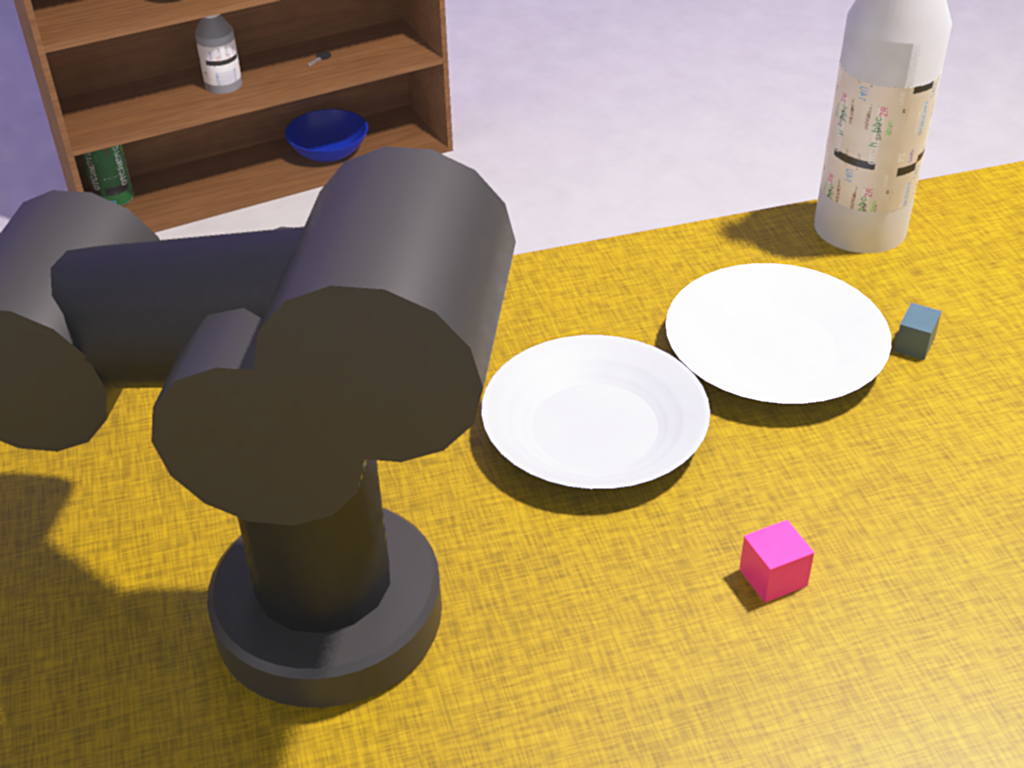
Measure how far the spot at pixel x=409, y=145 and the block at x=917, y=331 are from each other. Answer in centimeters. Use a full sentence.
A straight line from the spot at pixel x=409, y=145 to the block at x=917, y=331 would be 153.4 centimetres long.
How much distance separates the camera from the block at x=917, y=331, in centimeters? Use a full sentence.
In camera coordinates, the block at x=917, y=331 has a depth of 95.4 centimetres.
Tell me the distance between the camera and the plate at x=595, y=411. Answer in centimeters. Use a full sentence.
Seen from the camera, the plate at x=595, y=411 lies at a depth of 92.5 centimetres.
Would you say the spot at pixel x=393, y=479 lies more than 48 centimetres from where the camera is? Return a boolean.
true
